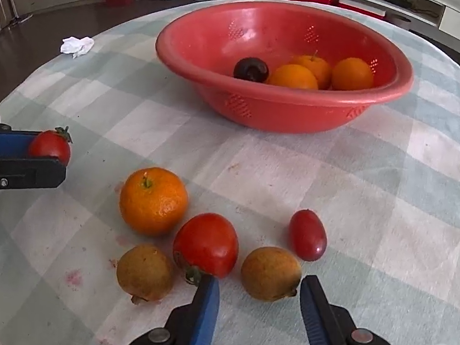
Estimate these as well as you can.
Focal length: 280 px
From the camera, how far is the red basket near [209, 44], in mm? 224
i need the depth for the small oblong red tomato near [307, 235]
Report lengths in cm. 13.9
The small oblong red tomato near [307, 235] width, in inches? 0.8
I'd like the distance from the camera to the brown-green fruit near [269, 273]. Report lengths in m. 0.121
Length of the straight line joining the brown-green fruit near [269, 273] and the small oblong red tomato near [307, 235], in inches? 1.2
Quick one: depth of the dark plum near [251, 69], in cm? 21.3
